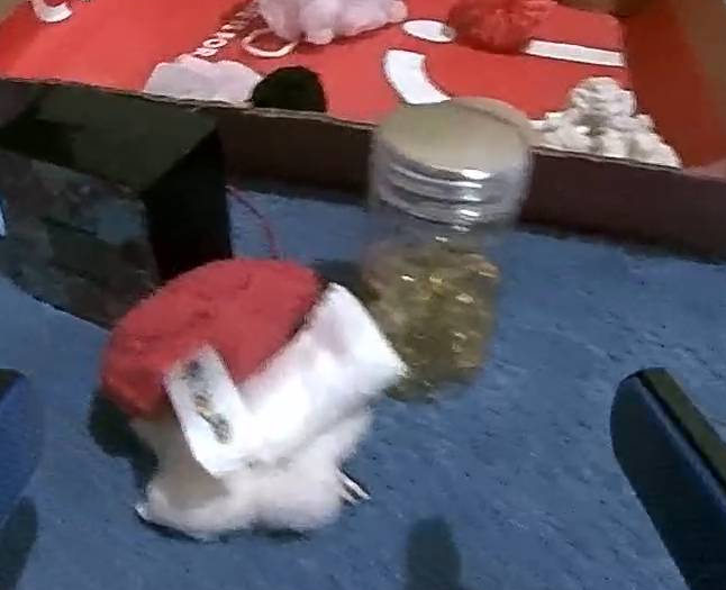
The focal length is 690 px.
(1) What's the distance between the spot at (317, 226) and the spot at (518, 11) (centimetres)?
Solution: roughly 18.9 centimetres
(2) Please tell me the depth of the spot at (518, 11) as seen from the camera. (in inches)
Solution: roughly 13.8 inches
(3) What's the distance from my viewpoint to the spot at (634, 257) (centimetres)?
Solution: roughly 24.8 centimetres
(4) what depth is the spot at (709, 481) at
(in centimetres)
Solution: roughly 8.1 centimetres
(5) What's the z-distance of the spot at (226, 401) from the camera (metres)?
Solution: roughly 0.138 metres
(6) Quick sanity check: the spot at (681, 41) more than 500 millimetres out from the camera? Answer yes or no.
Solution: no
